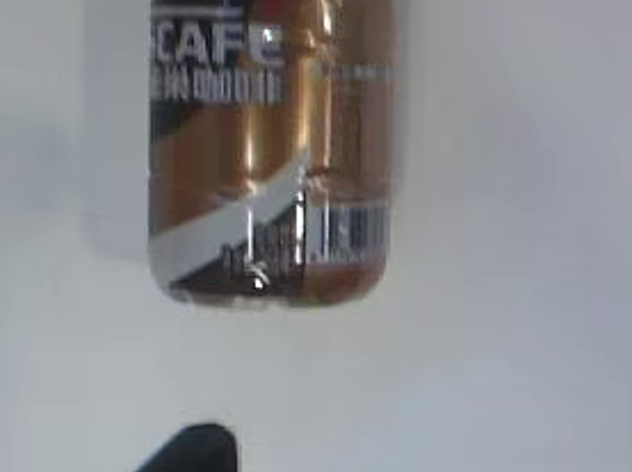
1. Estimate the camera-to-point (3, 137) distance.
Around 12.3 in
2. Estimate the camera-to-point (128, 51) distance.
Around 12.1 in
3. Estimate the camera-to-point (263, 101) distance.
Around 9.9 in
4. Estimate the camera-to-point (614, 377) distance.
Around 12.5 in
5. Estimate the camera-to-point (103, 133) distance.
Around 12.2 in
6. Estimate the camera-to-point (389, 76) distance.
Around 10.6 in
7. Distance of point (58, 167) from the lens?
Around 12.3 in
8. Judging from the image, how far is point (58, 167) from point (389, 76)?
Around 3.8 in
